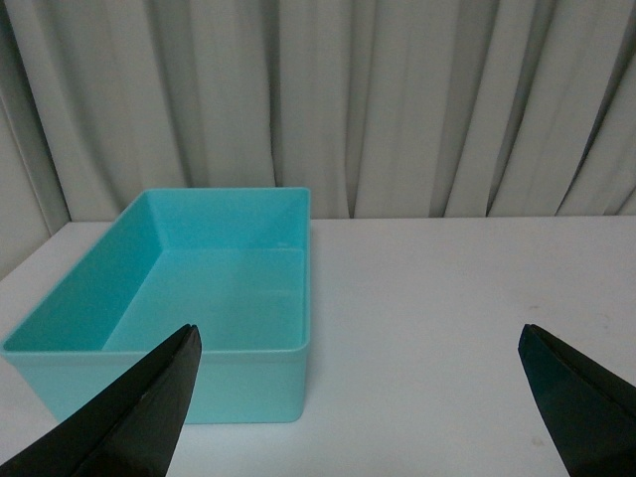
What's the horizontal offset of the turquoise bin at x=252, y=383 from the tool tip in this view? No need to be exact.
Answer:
6 cm to the left, roughly.
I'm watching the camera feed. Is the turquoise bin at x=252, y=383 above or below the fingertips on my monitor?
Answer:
In the picture, the turquoise bin at x=252, y=383 is below the fingertips.
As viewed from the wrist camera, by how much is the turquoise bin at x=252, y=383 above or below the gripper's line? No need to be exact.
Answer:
Just 18 cm down.
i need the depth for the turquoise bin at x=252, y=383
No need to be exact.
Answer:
It's about 31 cm away.
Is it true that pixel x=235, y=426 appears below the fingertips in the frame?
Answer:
Yes.
